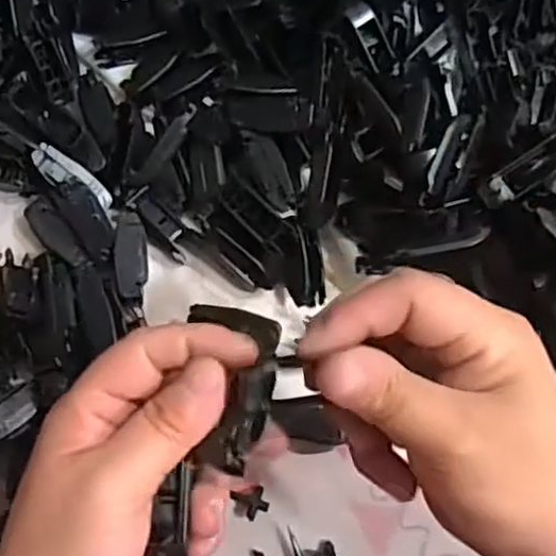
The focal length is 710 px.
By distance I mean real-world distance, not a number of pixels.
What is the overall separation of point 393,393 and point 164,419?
73mm

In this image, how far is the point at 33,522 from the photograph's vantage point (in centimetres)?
21.4

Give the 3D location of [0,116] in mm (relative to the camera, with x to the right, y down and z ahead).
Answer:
(-156, -90, 383)

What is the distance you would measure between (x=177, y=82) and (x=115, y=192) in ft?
0.245

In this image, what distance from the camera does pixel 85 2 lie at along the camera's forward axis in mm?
407

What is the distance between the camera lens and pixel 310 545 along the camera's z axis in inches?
13.95

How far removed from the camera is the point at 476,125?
0.371 m

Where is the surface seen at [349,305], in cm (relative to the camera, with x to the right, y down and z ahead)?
(2.1, 0.9, 22.3)

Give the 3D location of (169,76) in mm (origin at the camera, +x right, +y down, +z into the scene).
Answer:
(-64, -116, 404)

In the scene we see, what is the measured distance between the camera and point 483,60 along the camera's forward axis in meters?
0.415

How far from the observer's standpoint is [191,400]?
227 millimetres

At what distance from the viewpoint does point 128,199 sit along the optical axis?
0.387m

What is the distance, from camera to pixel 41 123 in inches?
15.35

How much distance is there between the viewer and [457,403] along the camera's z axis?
221 mm

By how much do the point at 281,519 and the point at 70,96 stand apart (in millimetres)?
262

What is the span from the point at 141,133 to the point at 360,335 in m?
0.215
